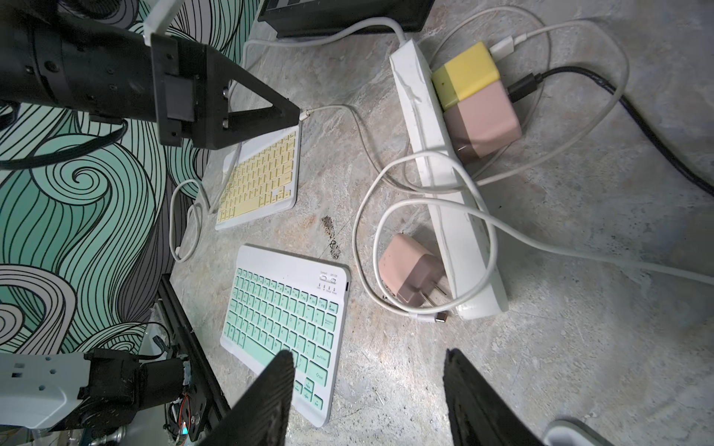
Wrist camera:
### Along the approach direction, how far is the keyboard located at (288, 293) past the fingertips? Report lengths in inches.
7.2 in

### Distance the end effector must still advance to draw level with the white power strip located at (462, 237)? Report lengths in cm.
7.7 cm

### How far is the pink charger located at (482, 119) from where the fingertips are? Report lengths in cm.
17.3 cm

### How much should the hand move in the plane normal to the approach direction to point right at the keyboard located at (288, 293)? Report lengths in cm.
left 9.7 cm and down 13.2 cm

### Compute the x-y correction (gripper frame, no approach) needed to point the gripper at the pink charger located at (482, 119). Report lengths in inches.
right 3.4 in and up 2.6 in

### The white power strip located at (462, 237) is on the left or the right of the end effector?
right

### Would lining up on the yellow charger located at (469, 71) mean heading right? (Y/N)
Y

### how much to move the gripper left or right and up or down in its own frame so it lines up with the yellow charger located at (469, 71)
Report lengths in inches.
right 3.2 in and up 3.8 in

